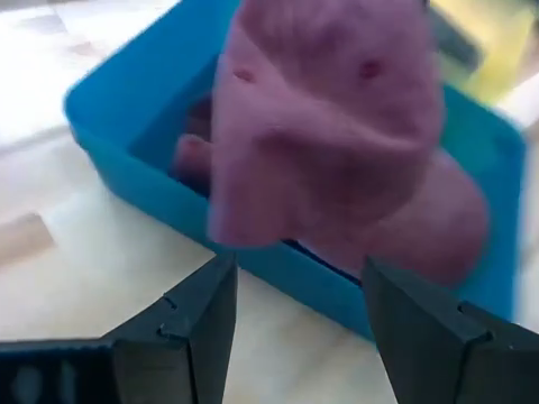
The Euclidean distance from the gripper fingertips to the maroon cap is 64 mm.
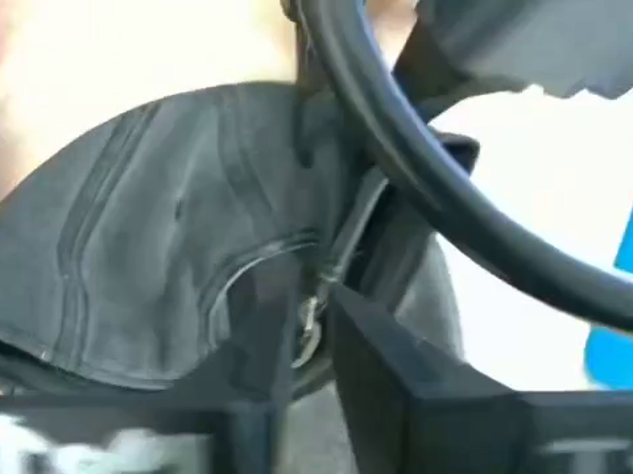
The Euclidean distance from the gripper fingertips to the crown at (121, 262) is 112 mm.
